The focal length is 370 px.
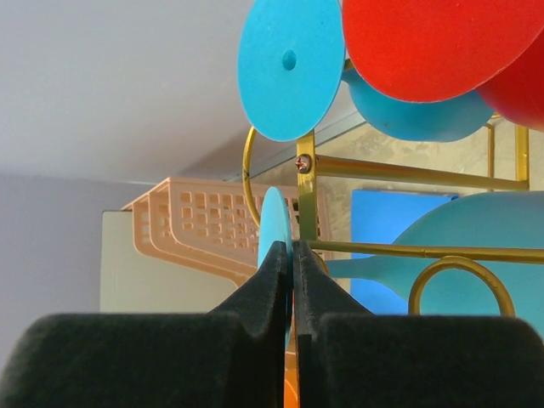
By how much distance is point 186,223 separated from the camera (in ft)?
1.584

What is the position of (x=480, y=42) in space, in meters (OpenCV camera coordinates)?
(0.059, -0.046, 0.101)

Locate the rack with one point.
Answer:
[412, 172]

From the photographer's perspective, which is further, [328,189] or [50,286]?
[50,286]

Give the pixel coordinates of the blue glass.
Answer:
(540, 225)

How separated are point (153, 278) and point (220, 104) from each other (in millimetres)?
326

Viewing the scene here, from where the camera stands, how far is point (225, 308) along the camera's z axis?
0.272ft

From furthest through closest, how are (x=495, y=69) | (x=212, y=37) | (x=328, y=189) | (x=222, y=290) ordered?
(x=222, y=290)
(x=328, y=189)
(x=212, y=37)
(x=495, y=69)

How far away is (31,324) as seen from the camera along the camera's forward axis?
2.314 ft

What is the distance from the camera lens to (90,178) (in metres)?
0.802

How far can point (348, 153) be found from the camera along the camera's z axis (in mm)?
594

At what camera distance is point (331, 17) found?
0.489ft

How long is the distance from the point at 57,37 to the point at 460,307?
40.0 cm

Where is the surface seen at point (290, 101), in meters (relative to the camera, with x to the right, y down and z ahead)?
(0.009, -0.048, 0.172)

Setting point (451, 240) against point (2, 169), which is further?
point (2, 169)

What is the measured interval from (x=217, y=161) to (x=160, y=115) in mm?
242

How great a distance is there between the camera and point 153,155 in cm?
70.4

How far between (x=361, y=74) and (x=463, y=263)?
75 mm

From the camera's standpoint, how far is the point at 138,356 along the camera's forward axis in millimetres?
32
